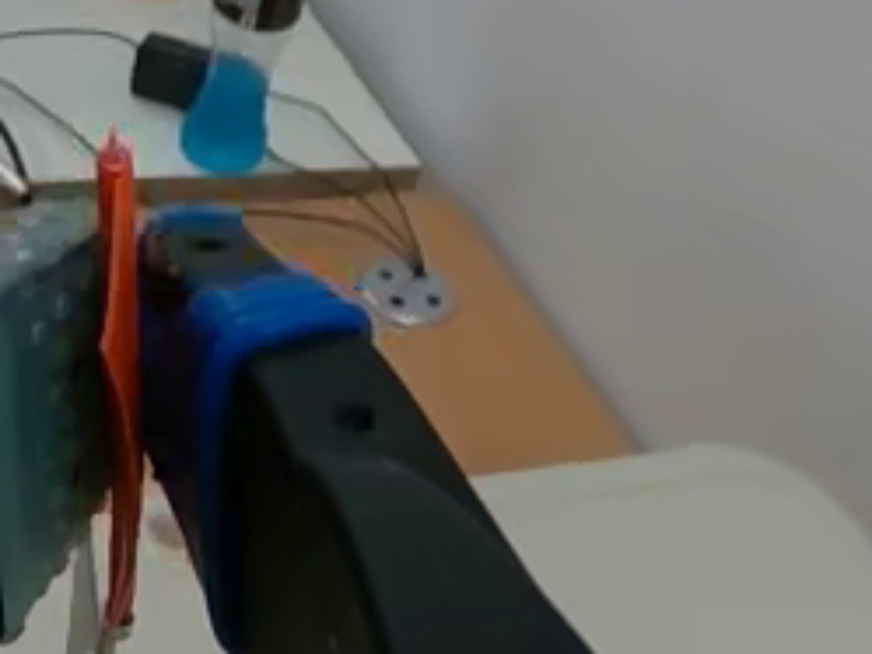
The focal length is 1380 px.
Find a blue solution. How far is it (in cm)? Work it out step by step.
Pixel: (222, 131)
Endpoints: (225, 54), (225, 173)
Span in pixels = 173 - 54 = 119 px
Physical span ~ 9.5 cm
Distance from the camera = focal length * physical span / span in pixels = 1380 * 9.5 / 119 = 110.2 cm
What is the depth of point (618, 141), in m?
0.946
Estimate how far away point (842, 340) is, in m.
0.780
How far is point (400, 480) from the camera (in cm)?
8.1
